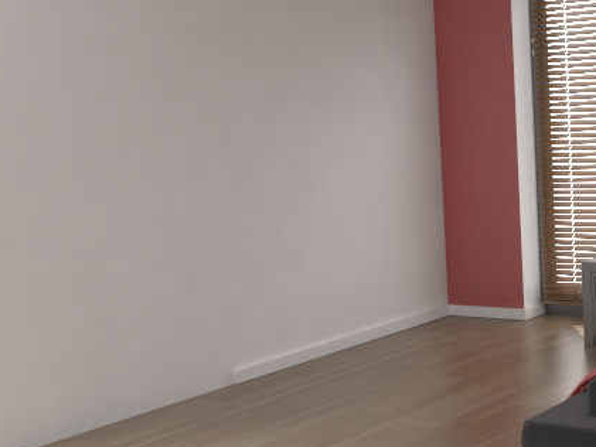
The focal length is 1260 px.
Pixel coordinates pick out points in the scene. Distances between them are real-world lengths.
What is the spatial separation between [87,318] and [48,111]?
0.86 meters

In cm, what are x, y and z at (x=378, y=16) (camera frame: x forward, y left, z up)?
(673, -43, 111)

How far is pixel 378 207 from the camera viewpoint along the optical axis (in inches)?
266

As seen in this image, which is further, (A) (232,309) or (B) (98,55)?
(A) (232,309)

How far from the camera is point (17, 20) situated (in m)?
4.84

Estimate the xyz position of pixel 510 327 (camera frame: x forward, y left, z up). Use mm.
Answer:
(6809, -1158, -567)

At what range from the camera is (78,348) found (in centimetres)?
511

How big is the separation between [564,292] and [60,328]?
3.16 metres

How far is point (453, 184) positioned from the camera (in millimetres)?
7203

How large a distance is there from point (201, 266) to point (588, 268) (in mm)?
1921

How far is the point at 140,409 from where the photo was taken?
538 cm

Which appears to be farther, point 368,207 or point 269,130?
point 368,207

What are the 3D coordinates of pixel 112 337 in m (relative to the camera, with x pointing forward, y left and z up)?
(5.25, 0.77, -0.47)

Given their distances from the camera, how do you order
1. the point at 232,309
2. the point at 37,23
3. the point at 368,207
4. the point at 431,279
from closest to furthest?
the point at 37,23, the point at 232,309, the point at 368,207, the point at 431,279

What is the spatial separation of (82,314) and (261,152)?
132cm

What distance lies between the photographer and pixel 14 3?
190 inches

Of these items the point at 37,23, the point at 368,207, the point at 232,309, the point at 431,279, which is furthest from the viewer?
the point at 431,279

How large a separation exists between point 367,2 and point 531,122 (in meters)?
1.19

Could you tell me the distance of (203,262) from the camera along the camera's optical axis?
18.6 feet

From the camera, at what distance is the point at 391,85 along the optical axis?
683 cm

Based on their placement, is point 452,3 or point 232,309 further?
point 452,3

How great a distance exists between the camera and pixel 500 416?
16.3 ft

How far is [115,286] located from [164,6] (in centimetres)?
124
